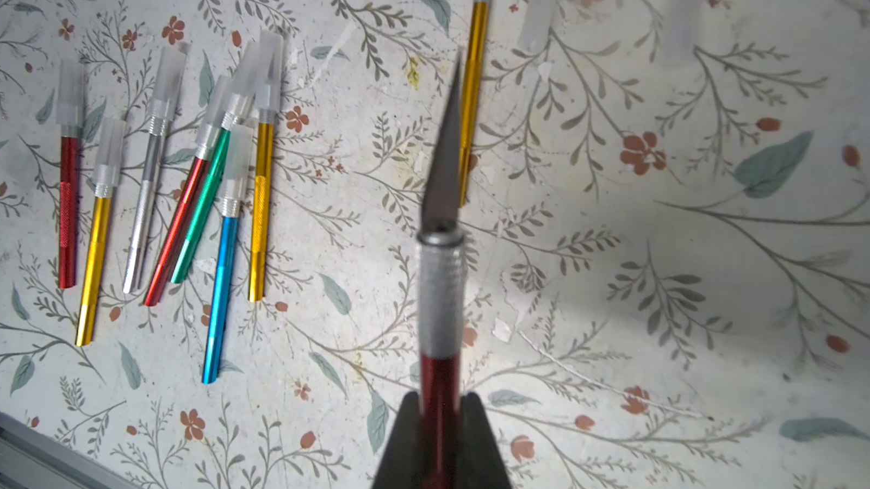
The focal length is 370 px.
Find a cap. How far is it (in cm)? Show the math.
Position in the image: (69, 116)
Edge pixels: (67, 135), (74, 60)
Size in pixels = √((74 - 67)² + (135 - 60)²) = 75 px
Actual size ≈ 4.8 cm
Depth = focal length × actual size / size in pixels = 370 × 4.8 / 75 = 23.7 cm
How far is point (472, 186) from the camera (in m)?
0.183
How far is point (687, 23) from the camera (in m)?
0.161
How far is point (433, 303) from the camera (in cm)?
7.9
